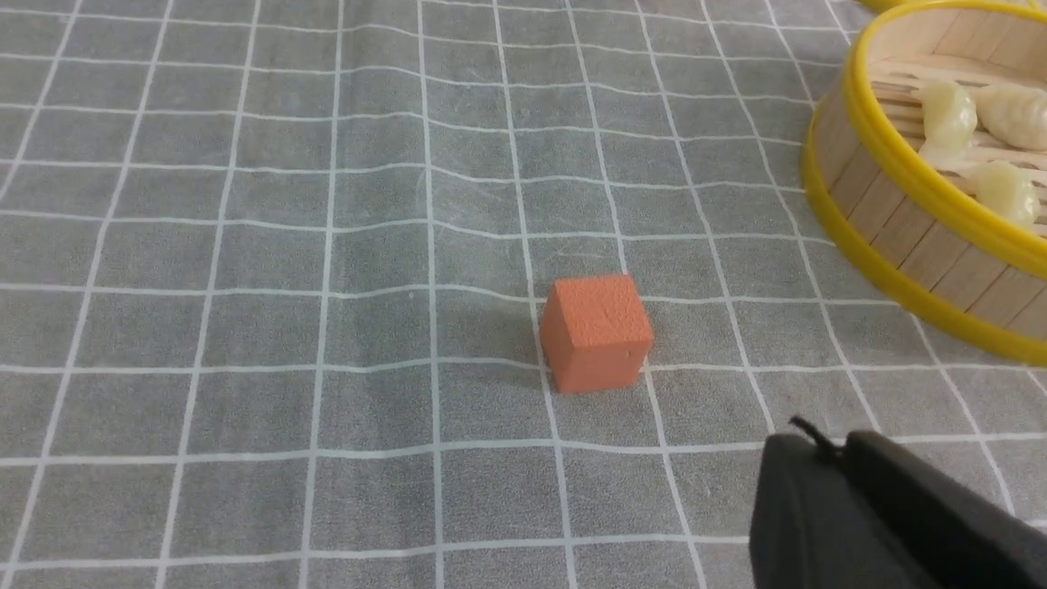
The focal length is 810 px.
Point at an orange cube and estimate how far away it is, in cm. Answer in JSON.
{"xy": [597, 337], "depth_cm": 32.6}
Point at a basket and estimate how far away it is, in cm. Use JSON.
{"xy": [986, 276], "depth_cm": 37.3}
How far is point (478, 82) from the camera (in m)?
0.470
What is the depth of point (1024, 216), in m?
0.399
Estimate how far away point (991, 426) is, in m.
0.365
